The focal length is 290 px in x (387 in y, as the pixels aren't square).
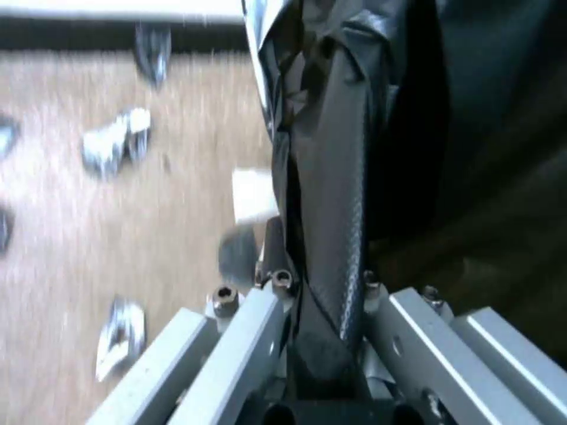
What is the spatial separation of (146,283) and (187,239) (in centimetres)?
5.6

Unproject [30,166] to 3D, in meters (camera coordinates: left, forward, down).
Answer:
(0.286, 0.323, -0.042)

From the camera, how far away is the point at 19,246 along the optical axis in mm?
301

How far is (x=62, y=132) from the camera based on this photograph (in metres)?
0.341

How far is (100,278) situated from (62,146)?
0.133 metres

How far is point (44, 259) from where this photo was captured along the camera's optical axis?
301 millimetres

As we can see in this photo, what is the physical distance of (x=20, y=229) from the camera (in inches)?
11.98

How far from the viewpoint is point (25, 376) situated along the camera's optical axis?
0.273m

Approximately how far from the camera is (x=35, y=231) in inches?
12.07

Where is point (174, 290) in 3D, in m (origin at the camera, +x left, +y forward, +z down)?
(0.118, 0.314, 0.061)

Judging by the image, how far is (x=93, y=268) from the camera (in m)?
0.307

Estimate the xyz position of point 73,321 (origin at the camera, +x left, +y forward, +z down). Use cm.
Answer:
(21.4, 29.1, 8.1)

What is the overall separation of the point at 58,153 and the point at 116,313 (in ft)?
0.529

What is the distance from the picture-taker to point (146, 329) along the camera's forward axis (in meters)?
0.299

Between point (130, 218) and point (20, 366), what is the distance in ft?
0.467

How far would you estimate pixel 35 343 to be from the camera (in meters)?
0.281

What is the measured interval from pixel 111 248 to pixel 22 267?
0.085 metres
